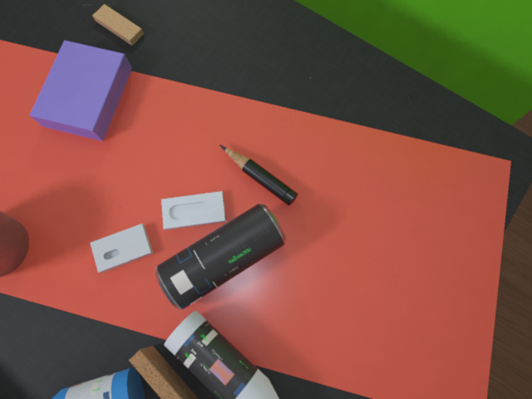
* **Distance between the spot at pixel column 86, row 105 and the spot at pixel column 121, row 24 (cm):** 13 centimetres
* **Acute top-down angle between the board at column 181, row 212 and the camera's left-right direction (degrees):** 8°
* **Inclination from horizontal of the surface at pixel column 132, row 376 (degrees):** 90°
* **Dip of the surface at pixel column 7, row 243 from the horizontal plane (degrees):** 87°
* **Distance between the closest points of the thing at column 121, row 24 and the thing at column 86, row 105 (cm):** 3 centimetres
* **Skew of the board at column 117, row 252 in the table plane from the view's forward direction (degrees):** 69°
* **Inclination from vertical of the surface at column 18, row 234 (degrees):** 5°
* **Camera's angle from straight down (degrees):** 16°
